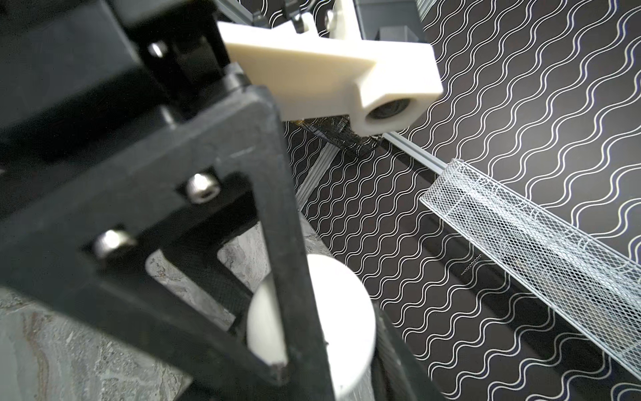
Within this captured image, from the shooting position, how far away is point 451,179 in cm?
46.0

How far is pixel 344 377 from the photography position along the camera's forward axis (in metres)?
0.073

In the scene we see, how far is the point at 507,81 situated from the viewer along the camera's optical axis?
537mm

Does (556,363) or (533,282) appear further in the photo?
(556,363)

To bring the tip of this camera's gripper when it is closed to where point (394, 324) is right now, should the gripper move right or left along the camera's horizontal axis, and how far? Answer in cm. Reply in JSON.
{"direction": "right", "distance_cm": 3.2}

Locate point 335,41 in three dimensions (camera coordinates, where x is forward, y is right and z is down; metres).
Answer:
(0.080, 0.009, -0.051)

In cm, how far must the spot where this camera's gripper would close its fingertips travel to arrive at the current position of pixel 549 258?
46.9

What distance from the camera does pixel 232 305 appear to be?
0.101 m

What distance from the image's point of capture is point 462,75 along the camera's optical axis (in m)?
0.601

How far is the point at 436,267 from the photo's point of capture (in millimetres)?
577

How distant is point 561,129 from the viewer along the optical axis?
46.7 centimetres

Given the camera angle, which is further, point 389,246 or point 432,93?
point 389,246

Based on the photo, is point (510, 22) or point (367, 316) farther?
point (510, 22)

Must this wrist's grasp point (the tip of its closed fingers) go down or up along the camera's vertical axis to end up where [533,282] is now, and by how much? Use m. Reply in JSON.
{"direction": "down", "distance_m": 0.083}

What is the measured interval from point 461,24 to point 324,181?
58.7 cm

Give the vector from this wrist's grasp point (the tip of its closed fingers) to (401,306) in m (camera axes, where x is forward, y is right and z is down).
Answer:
(0.519, 0.256, 0.236)

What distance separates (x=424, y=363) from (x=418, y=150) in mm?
622

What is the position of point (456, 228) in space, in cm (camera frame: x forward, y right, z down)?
(43.9, 29.1, 6.2)

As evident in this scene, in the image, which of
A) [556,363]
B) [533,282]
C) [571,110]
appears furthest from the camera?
[571,110]

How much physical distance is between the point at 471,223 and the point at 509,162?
8.39 inches

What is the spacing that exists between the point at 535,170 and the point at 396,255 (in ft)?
1.173

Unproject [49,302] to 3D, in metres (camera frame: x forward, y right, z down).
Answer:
(0.042, -0.049, 0.019)

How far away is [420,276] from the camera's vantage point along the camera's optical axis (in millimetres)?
596

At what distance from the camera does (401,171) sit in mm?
673

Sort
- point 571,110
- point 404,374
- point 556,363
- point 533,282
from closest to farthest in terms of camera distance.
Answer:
point 404,374, point 533,282, point 556,363, point 571,110

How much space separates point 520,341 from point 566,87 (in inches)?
19.90

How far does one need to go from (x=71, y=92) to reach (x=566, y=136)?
2.357 ft
